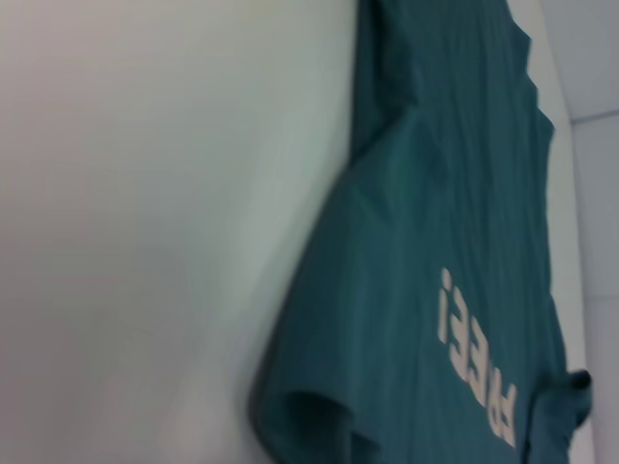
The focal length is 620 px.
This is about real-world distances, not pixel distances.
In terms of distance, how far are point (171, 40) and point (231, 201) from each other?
0.162 feet

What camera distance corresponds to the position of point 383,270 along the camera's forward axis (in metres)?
0.256

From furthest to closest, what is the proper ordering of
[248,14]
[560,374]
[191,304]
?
1. [560,374]
2. [248,14]
3. [191,304]

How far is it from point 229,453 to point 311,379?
0.102ft

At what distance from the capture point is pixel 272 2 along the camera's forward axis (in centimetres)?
23.4

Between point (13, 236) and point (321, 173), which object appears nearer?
point (13, 236)

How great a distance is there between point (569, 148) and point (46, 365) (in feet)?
3.828

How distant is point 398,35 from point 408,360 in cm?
16.0

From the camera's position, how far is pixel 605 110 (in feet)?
3.882

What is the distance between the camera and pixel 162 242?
0.162 m

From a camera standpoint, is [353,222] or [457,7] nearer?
[353,222]

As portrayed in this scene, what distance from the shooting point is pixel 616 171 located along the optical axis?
1124 millimetres

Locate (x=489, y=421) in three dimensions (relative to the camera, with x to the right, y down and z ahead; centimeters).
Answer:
(12.1, 12.7, 42.0)

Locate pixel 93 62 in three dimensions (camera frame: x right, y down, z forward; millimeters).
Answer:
(-51, -40, 149)

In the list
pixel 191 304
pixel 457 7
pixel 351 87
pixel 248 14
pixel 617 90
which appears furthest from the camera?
pixel 617 90

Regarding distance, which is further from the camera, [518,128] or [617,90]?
[617,90]

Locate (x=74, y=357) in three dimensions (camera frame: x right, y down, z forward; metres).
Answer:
(-0.050, 0.026, 0.132)

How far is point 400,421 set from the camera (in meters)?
0.278

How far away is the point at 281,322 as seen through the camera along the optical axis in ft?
0.678

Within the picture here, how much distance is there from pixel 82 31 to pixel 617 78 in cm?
116.4

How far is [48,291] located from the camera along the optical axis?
0.423ft

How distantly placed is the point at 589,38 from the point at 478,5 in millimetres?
601

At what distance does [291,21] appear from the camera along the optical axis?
0.246 metres
